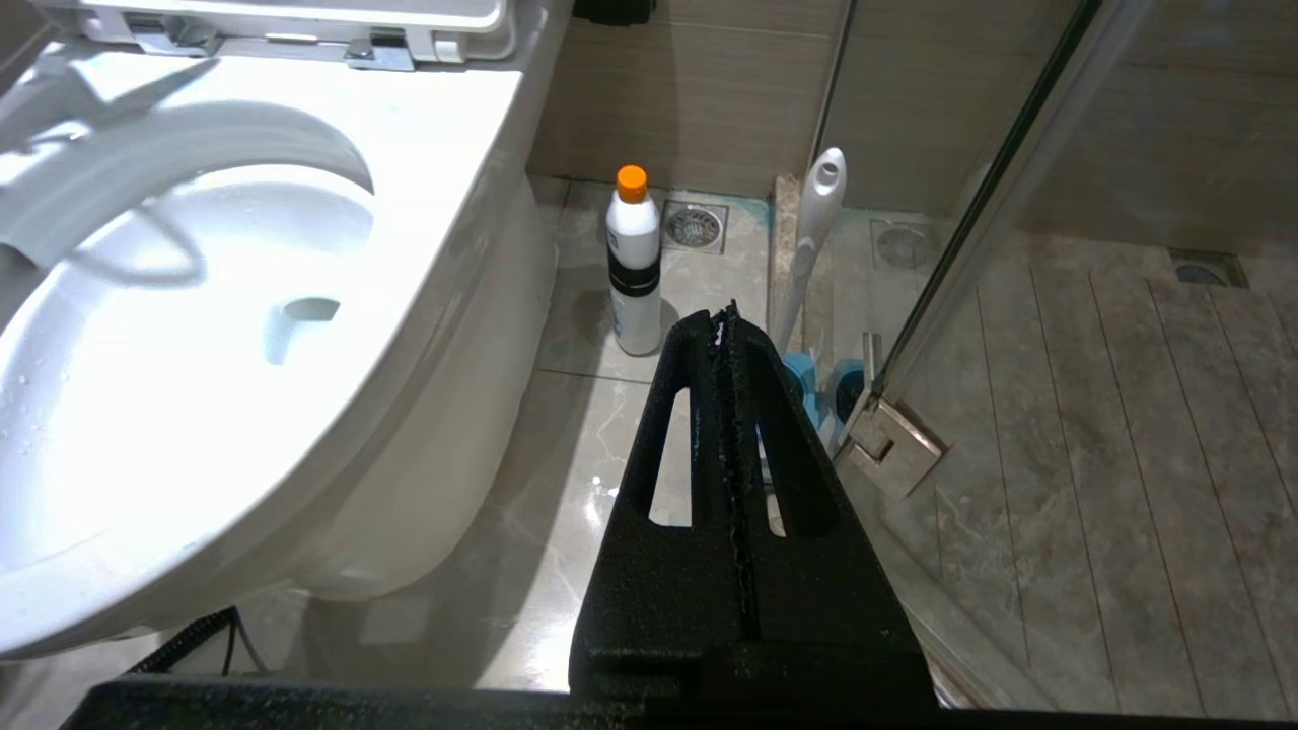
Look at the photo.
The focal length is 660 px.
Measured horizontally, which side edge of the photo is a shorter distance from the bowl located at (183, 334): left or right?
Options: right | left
left
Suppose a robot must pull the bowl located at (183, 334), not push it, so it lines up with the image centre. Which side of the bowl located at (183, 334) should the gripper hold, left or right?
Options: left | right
right
